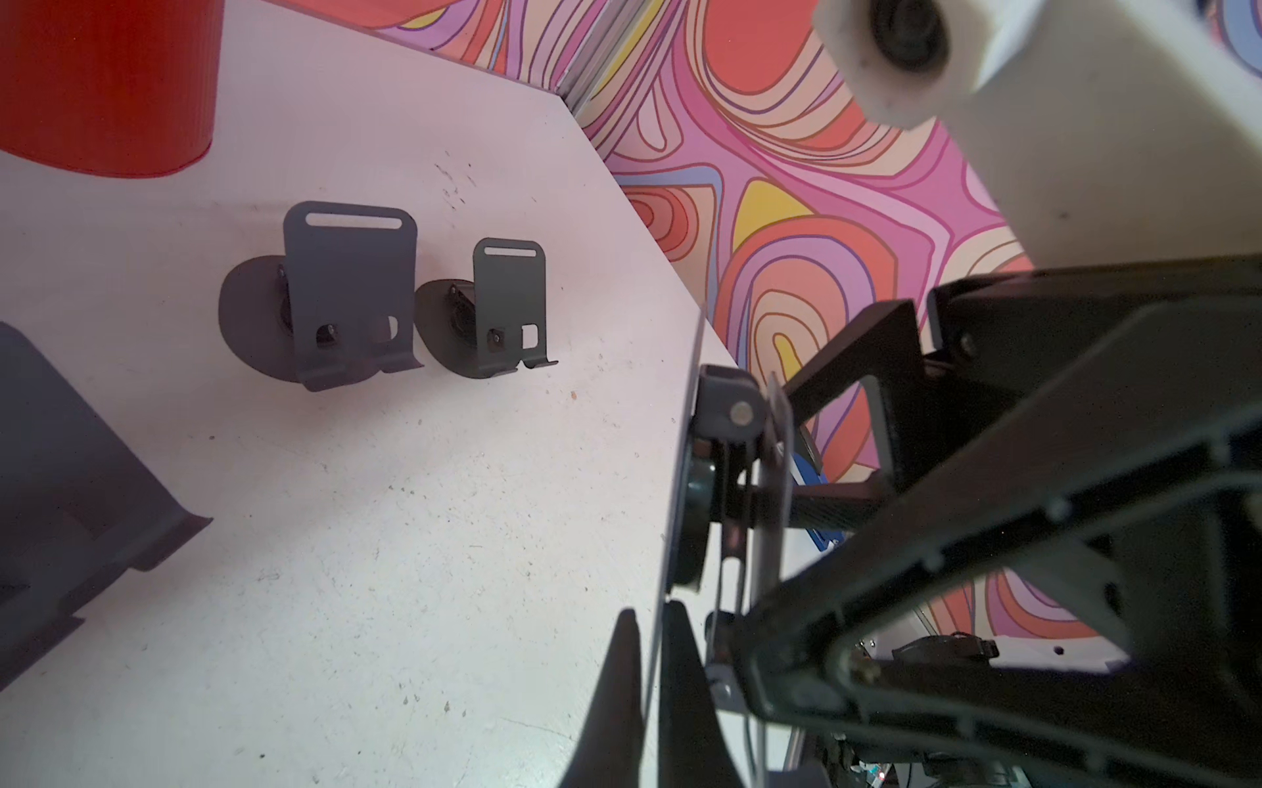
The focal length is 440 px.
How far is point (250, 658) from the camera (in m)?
0.181
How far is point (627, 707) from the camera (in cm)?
6.7
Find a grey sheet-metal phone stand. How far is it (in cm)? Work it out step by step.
Location: (510, 272)
Endpoints: (475, 247), (488, 377)
Apparent size = sqrt((488 - 475)^2 + (377 - 247)^2) = 131 px
Real size: about 8.0 cm
Depth = focal length * real size / apparent size = 440 * 8.0 / 131 = 26.9 cm
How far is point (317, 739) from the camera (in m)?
0.183
